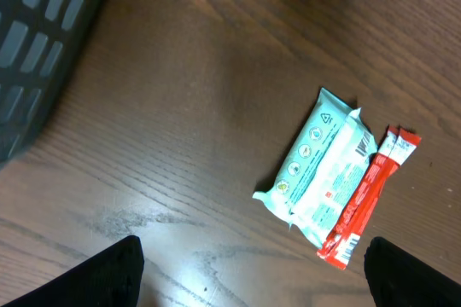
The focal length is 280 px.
1. How far should you strafe to line up with the teal packet at pixel (327, 161)?
1) right: 6.9 centimeters
2) left: 6.9 centimeters
1
2. How much farther forward along the gripper's axis is the teal packet at pixel (327, 161) than the fingertips?
1) 15.4 centimeters
2) 9.2 centimeters
3) 3.3 centimeters
4) 5.5 centimeters
1
